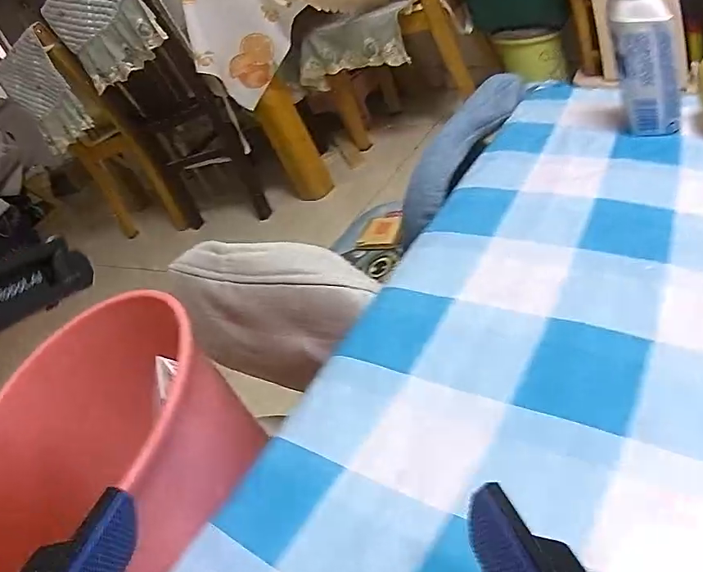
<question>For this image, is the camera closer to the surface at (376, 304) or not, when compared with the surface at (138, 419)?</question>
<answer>Yes</answer>
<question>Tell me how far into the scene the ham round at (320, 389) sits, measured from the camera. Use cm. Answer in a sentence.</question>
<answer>I don't see any ham round in this image.</answer>
